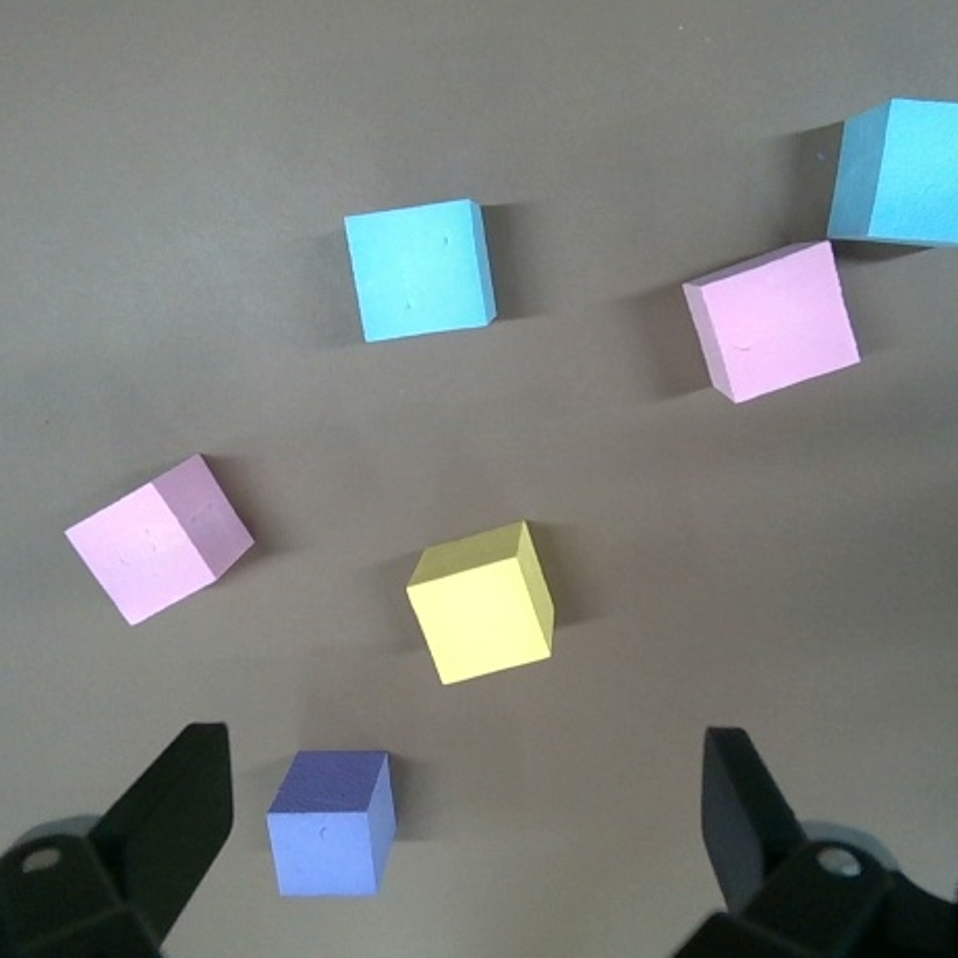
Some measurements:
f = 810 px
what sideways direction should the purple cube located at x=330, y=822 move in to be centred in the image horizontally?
right
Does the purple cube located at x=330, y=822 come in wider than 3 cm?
yes
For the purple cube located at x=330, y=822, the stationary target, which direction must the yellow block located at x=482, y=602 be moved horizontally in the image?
left
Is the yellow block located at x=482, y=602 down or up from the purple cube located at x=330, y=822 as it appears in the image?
up
